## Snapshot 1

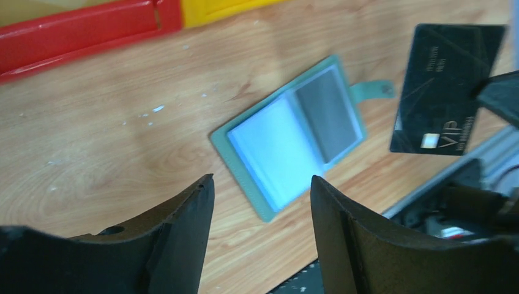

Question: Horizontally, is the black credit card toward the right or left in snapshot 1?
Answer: Right

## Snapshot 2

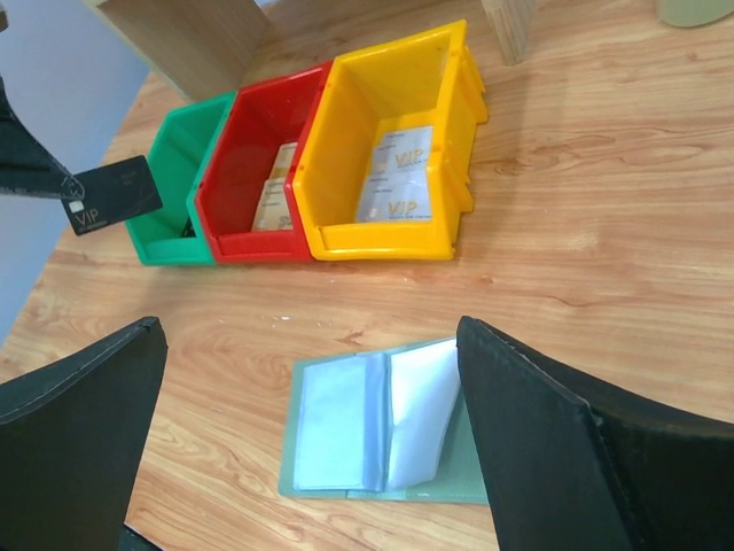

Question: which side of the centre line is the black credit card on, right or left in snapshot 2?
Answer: Left

